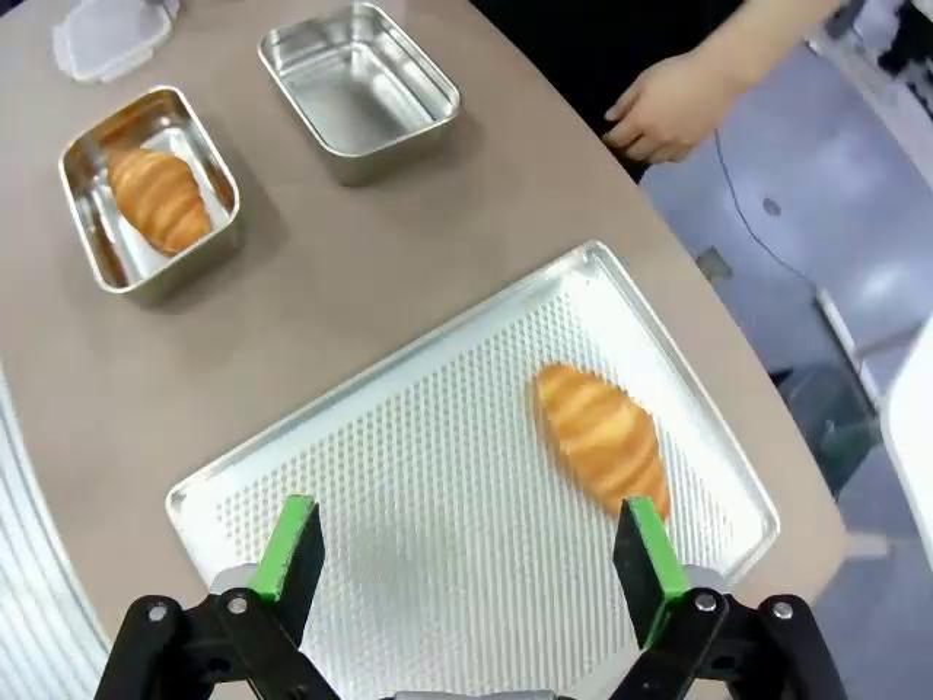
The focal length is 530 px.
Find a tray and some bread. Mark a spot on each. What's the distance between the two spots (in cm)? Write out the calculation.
Tray: at (468, 579), depth ≈ 35.6 cm
Bread: at (604, 433), depth ≈ 35.2 cm
Difference across the image ≈ 14.1 cm
Depth difference = 35.6 - 35.2 = 0.4 cm
Straight-line distance = √(difference across the image² + depth difference²) = √(14.1² + 0.4²) = 14.1 cm
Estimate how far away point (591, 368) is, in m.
0.415
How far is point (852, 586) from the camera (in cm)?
131.3
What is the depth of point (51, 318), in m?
0.352
